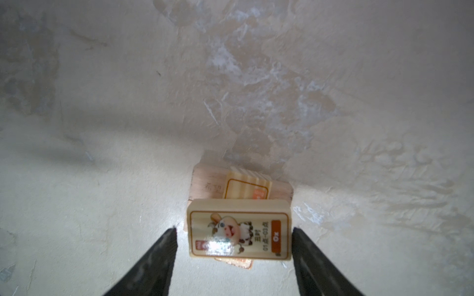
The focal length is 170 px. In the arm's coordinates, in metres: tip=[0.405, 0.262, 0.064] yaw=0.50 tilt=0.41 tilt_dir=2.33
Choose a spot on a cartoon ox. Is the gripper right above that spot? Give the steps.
Cartoon ox: at (232, 230)
Where the gripper would land: (232, 238)
Gap right in the image: about 0.000 m
Gap up in the image: about 0.004 m
Image right, in the arm's axes = (cos(yaw), sin(yaw)) = (cos(0.50), sin(0.50)) = (0.878, 0.479)
Image up, in the arm's axes = (-sin(yaw), cos(yaw)) = (-0.479, 0.878)
Move = gap right * image right + gap up * image up = 0.000 * (0.878, 0.479) + 0.004 * (-0.479, 0.878) = (-0.002, 0.004) m
New position = tip + move = (0.405, 0.262) + (-0.002, 0.004) = (0.403, 0.266) m
Distance to move = sqrt((-0.002)^2 + 0.004^2) = 0.004 m
Lined up (within 0.02 m)? 0.004 < 0.02, so yes
